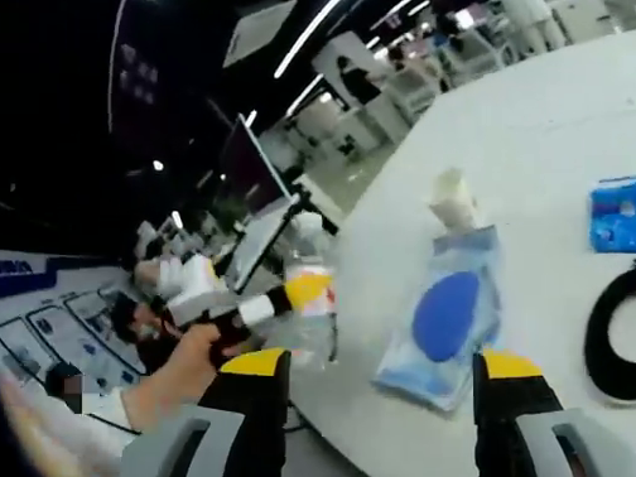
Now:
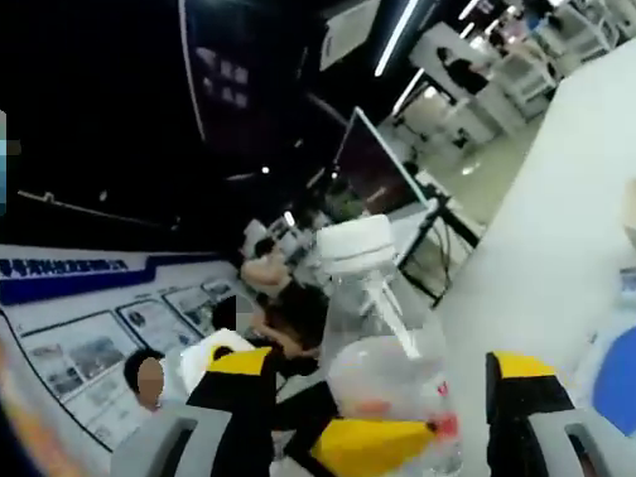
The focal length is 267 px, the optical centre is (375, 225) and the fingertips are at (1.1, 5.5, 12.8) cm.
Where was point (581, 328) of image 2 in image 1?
[407, 286]
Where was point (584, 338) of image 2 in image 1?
[409, 293]
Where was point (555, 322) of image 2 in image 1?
[387, 284]
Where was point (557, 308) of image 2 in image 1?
[388, 274]
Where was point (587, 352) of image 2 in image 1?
[409, 303]
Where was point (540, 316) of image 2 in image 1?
[376, 281]
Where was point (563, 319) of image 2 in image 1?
[393, 281]
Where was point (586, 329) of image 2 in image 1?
[411, 286]
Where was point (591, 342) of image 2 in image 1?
[412, 295]
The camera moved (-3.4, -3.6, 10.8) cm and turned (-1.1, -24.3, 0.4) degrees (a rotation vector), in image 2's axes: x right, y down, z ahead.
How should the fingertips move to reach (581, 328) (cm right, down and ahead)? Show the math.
Same point in image 1: (407, 286)
Lens distortion: too large to triangulate
Depth ≈ 21.5 cm
Right of the camera ≈ 22.8 cm
Down from the camera ≈ 11.5 cm
From the fingertips = (right, down, depth) − fingertips = (22.8, 11.5, 21.5) − (1.1, 5.5, 12.8) = (21.7, 6.0, 8.7) cm
Would the fingertips close on that exact spot? no
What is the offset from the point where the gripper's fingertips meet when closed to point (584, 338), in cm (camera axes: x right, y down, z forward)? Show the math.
Same point in image 1: (409, 293)
Lens distortion: too large to triangulate
Depth ≈ 20.2 cm
Right of the camera ≈ 22.5 cm
Down from the camera ≈ 12.2 cm
From the fingertips = (right, down, depth) − fingertips = (22.5, 12.2, 20.2) − (1.1, 5.5, 12.8) = (21.4, 6.7, 7.4) cm
Would the fingertips close on that exact spot? no
